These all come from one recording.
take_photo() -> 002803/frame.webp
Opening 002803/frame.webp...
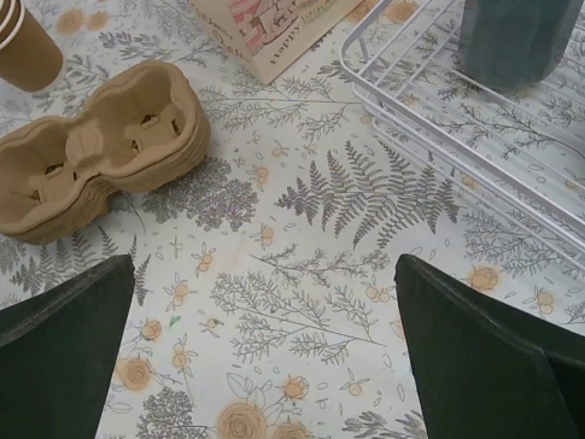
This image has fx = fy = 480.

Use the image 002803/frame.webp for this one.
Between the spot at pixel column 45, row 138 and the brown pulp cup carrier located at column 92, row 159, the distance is 7cm.
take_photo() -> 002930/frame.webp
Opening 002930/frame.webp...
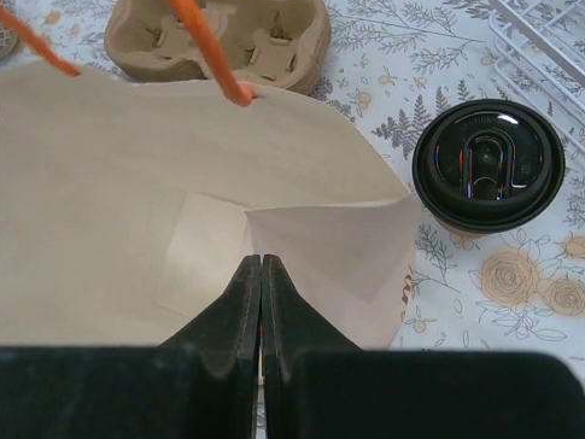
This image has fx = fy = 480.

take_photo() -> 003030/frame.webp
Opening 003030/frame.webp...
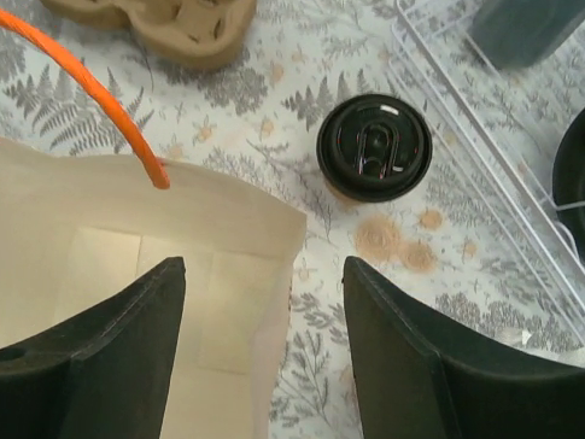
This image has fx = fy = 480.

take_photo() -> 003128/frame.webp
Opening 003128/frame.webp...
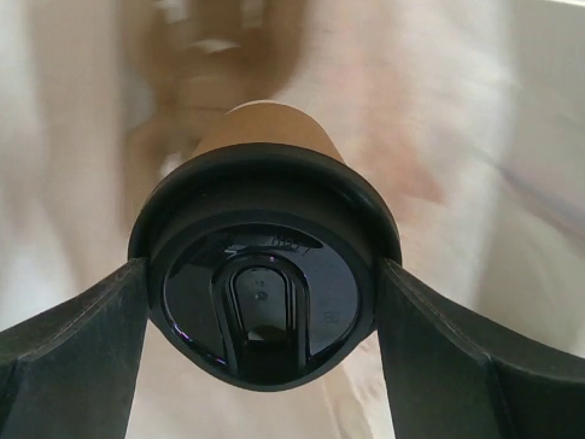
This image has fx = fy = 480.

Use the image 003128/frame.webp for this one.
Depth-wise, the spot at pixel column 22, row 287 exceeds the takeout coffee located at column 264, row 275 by 16cm.
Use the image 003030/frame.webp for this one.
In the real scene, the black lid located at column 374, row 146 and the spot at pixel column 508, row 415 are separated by 32cm, point to point.
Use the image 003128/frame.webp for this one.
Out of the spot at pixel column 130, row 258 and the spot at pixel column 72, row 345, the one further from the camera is the spot at pixel column 130, row 258.
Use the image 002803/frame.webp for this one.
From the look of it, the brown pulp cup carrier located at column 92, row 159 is 41cm from the camera.
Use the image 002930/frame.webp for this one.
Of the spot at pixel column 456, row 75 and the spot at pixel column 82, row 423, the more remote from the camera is the spot at pixel column 456, row 75.
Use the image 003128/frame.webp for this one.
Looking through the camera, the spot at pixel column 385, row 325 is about 13cm away.
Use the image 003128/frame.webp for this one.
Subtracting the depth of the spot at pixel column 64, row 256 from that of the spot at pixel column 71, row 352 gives -23cm.
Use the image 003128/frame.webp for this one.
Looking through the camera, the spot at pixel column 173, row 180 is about 14cm away.
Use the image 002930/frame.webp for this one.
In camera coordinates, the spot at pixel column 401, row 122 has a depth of 42cm.
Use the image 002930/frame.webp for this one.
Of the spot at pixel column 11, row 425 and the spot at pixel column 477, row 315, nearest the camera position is the spot at pixel column 11, row 425.
